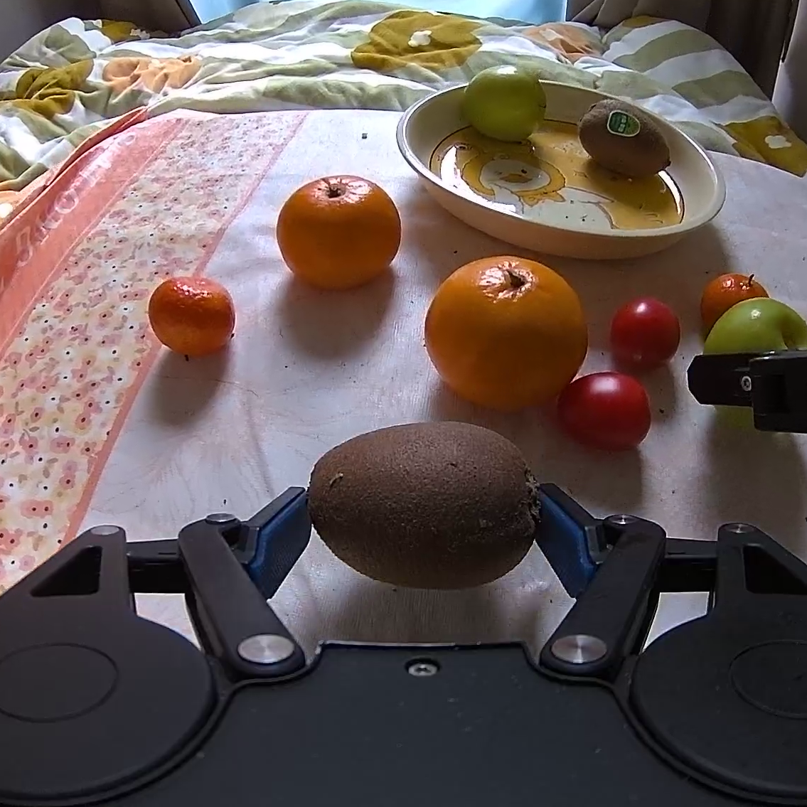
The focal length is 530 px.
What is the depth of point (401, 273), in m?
0.260
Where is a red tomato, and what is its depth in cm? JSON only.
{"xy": [602, 410], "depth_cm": 18.5}
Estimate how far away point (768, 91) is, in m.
1.071
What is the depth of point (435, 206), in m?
0.295
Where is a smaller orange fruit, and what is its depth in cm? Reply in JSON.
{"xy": [191, 311], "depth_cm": 20.7}
